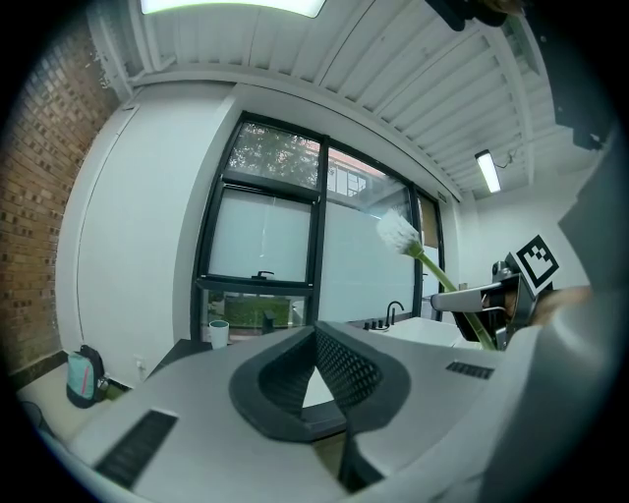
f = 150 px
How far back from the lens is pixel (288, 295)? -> Relative to the camera, pixel (288, 295) sits at a depth of 4.1 ft.
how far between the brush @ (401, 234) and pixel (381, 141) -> The vector from the brush @ (401, 234) to pixel (381, 141) has a length of 7.3 ft.
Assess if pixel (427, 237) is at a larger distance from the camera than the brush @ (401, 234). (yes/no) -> Yes
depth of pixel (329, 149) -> From the lens, pixel (329, 149) is about 5.6 ft away.
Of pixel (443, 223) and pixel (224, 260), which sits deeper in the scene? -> Of pixel (443, 223) and pixel (224, 260), the camera is farther from pixel (443, 223).
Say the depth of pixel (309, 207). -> Pixel (309, 207) appears at a camera distance of 4.9 ft.
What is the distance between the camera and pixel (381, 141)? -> Measured from the camera, pixel (381, 141) is 5.5 ft away.
